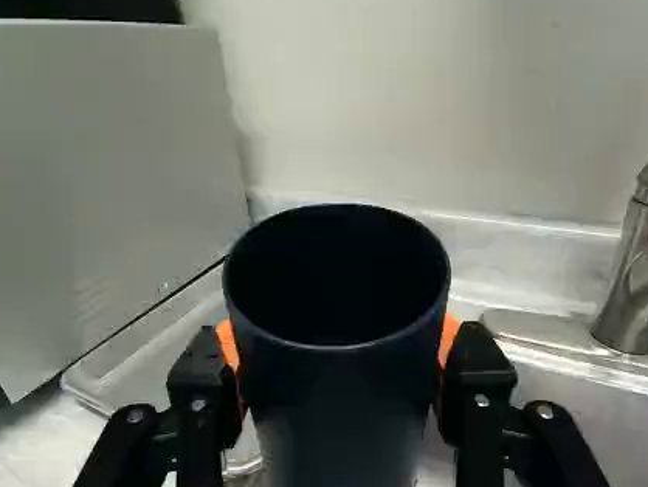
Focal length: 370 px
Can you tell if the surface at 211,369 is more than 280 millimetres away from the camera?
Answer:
No
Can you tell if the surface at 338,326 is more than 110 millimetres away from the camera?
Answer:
Yes
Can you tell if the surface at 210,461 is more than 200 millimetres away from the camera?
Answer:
No
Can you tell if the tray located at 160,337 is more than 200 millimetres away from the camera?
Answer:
Yes
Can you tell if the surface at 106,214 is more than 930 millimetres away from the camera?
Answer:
No
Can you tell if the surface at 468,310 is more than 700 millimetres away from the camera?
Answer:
No
